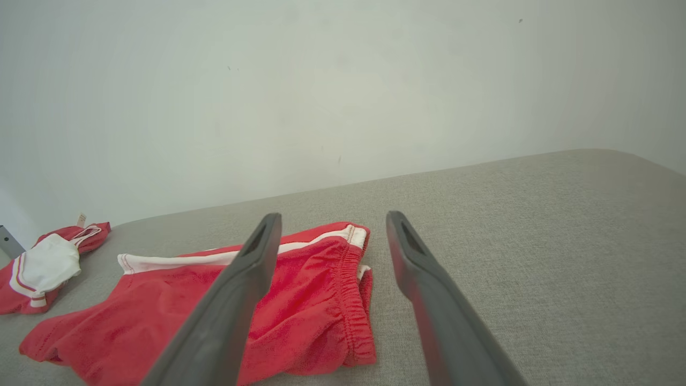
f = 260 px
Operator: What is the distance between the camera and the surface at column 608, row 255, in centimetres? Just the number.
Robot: 21.3
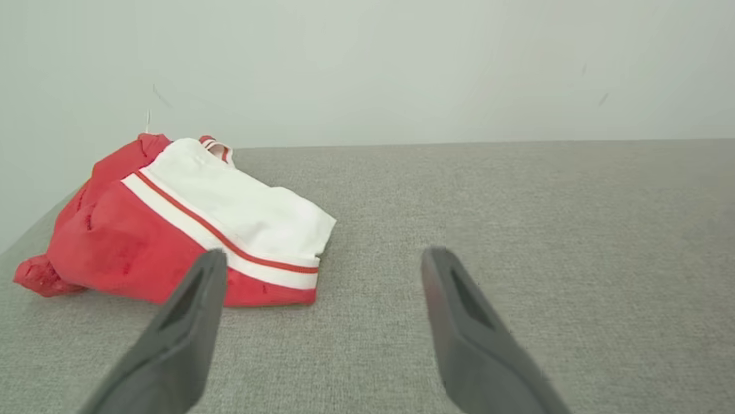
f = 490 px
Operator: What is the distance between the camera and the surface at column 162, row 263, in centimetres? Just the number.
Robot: 26.3
